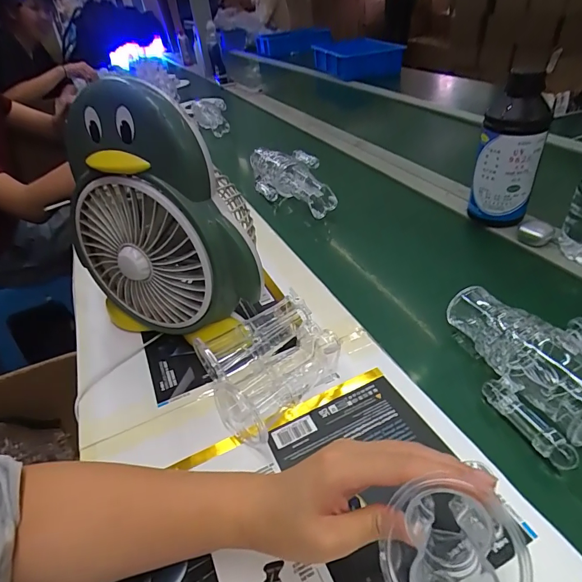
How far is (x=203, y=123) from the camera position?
4.344 feet

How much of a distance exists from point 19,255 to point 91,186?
88.3cm

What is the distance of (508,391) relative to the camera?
0.388m

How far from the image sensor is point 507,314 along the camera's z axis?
1.356 feet

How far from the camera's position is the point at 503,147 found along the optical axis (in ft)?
1.822

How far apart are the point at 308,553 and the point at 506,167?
1.835 feet

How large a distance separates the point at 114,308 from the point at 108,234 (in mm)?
131

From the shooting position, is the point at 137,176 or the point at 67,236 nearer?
the point at 137,176

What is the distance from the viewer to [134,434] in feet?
1.350

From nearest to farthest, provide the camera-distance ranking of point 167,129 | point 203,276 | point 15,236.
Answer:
point 167,129 → point 203,276 → point 15,236

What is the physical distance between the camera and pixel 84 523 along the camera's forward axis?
0.285 metres

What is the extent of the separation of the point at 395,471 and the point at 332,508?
4.7 cm

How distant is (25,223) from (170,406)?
91.1cm

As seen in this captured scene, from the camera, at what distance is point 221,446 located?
38.4 cm

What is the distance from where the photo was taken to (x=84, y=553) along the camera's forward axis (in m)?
0.279

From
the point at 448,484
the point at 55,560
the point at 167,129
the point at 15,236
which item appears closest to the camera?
the point at 448,484

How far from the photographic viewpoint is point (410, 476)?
210mm

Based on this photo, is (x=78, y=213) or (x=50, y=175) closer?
(x=78, y=213)

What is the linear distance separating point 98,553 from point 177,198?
296 mm

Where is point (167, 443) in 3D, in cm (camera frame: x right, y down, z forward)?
(-12.8, 15.9, 41.0)

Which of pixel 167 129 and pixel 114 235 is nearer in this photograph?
pixel 167 129

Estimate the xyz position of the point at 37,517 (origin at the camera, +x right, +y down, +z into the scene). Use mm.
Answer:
(-183, 164, 285)

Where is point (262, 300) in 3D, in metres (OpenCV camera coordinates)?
(-0.039, 0.013, 0.550)
